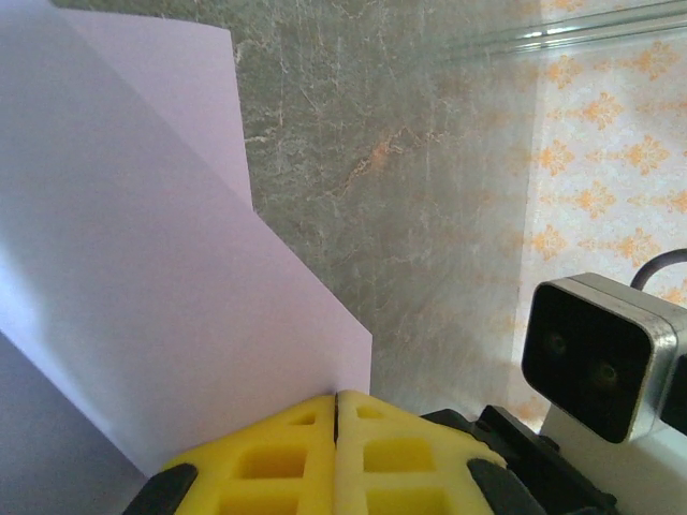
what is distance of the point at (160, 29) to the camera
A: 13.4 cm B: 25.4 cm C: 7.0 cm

C

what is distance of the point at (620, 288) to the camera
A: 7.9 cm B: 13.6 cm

B

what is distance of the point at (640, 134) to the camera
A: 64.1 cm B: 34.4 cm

A

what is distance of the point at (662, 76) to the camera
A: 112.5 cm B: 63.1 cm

B

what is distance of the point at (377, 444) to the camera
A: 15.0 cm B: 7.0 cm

B

